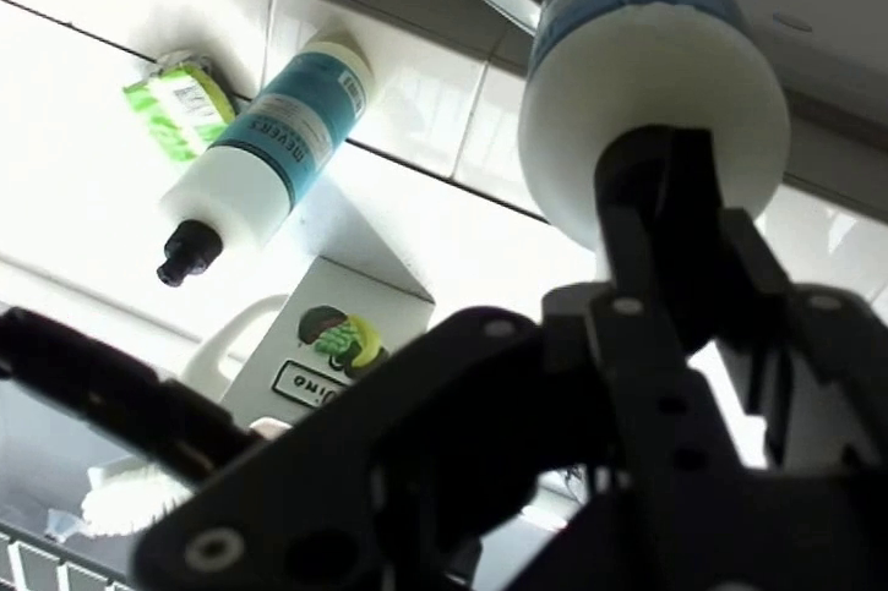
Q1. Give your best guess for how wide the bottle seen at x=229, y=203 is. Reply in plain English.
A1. Just about 5.8 centimeters.

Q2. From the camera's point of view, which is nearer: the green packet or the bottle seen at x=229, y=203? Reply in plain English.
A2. Going with the bottle.

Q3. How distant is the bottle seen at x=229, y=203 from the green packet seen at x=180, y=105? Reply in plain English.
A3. roughly 19.6 centimeters

